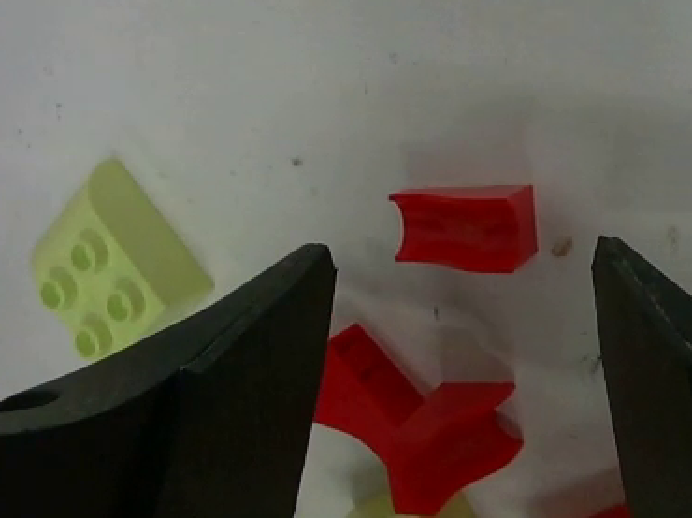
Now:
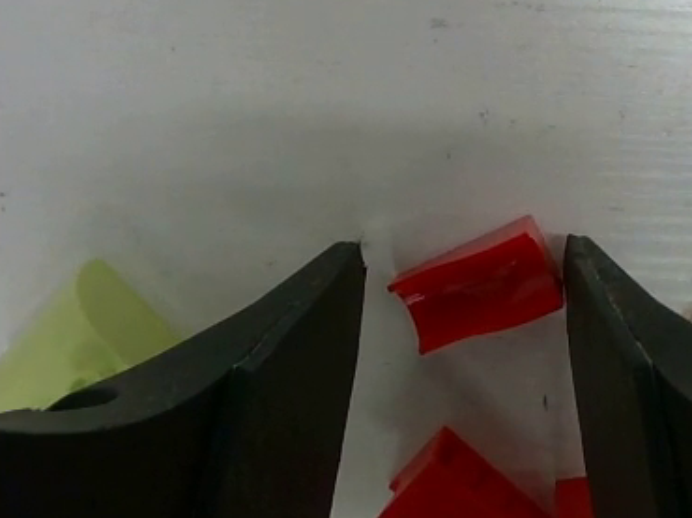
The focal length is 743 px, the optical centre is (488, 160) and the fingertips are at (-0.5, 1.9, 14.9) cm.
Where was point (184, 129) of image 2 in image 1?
[177, 61]
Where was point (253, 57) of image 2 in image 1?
[225, 3]
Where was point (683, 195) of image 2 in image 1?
[561, 139]
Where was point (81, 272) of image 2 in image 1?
[98, 169]
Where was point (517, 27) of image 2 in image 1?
out of view
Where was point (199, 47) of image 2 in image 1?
out of view
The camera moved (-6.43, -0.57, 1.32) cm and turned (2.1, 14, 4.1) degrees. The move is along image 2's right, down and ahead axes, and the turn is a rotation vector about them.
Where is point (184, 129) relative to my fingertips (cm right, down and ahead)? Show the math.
Same point in image 1: (177, 61)
Lens distortion: small
With the camera's turn undone = (177, 61) rotated by (-2.1, -14, -4.1) degrees = (-71, 109)
Disparity in x = -71 - 184 = -255 px
Pixels from centre = -71 - 488 = -559 px
Depth = (focal length * move right - pixels from centre * move ahead) / disparity = (743 * (-6.43) - (-559) * 1.32) / (-255) = (-4777.49 - (-737.88)) / (-255) = -4039.61 / (-255) = 15.8 cm
Right of the camera = (x - centre x) * depth / focal length = (184 - 488) * 15.8 / 743 = -6.5 cm
Down from the camera = (y - centre y) * depth / focal length = (129 - 160) * 15.8 / 743 = -0.7 cm
Offset = (right, down, depth) - fingertips = (-6.5, -0.7, 15.8) - (-0.5, 1.9, 14.9) = (-6.0, -2.6, 0.9) cm
Between the fingers? no
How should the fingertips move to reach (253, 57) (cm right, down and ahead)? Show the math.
Same point in image 1: (225, 3)
Lens distortion: small
With the camera's turn undone = (225, 3) rotated by (-2.1, -14, -4.1) degrees = (-12, 41)
Disparity in x = -12 - 253 = -265 px
Pixels from centre = -12 - 488 = -500 px
Depth = (focal length * move right - pixels from centre * move ahead) / disparity = (743 * (-6.43) - (-500) * 1.32) / (-265) = (-4777.49 - (-660)) / (-265) = -4117.49 / (-265) = 15.5 cm
Right of the camera = (x - centre x) * depth / focal length = (253 - 488) * 15.5 / 743 = -4.9 cm
Down from the camera = (y - centre y) * depth / focal length = (57 - 160) * 15.5 / 743 = -2.1 cm
Offset = (right, down, depth) - fingertips = (-4.9, -2.1, 15.5) - (-0.5, 1.9, 14.9) = (-4.4, -4.0, 0.6) cm
Between the fingers? no
